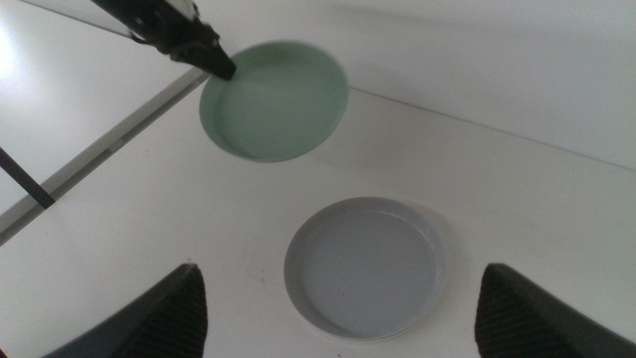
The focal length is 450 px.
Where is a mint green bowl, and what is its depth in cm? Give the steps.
Location: (272, 110)
Opposite edges: (225, 149), (326, 52)
Size in the image = sqrt((326 - 225)**2 + (149 - 52)**2) = 140 px
Real size ~ 16.9 cm
Depth = focal length * real size / size in the image = 450 * 16.9 / 140 = 54.3 cm
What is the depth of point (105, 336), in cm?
8.1
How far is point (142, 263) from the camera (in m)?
0.58
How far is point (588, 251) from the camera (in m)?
0.49
